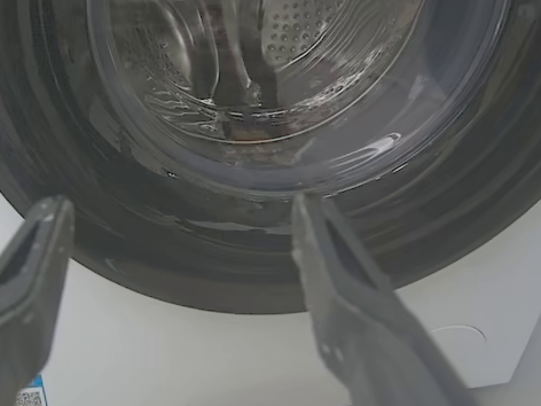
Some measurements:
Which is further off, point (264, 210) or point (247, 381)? Point (247, 381)
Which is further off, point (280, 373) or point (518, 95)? Point (280, 373)
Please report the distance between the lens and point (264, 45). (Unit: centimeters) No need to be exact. 48 cm
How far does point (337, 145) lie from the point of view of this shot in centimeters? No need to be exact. 51 cm
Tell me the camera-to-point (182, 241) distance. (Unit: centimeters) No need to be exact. 47 cm
